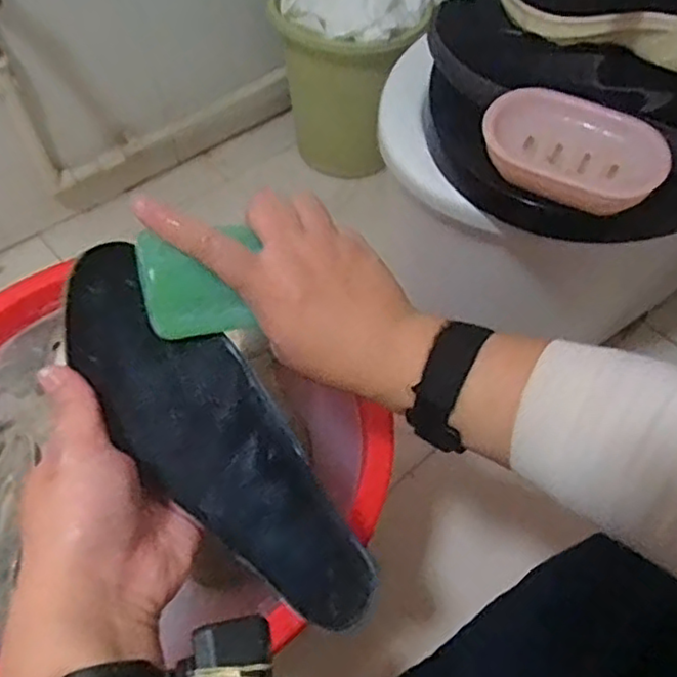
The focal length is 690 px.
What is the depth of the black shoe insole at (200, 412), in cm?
36.7
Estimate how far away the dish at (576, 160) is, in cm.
56.4
